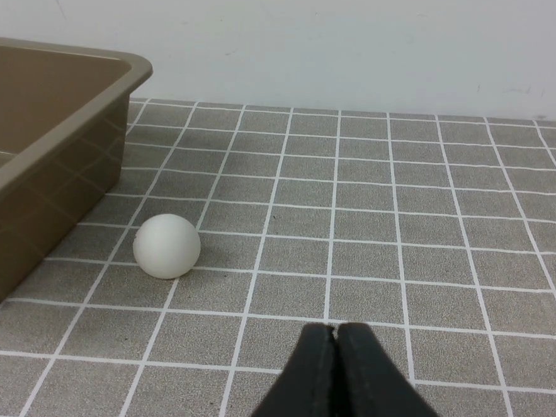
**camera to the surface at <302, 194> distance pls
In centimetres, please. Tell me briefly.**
Estimated at 44.2 centimetres.

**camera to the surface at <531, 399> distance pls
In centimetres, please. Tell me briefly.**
Estimated at 28.4 centimetres.

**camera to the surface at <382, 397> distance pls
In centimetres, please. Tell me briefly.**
Estimated at 8.4 centimetres.

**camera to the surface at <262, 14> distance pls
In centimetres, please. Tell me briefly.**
Estimated at 51.8 centimetres.

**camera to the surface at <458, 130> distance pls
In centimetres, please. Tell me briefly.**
Estimated at 52.3 centimetres.

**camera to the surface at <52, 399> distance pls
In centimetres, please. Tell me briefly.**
Estimated at 29.8 centimetres.

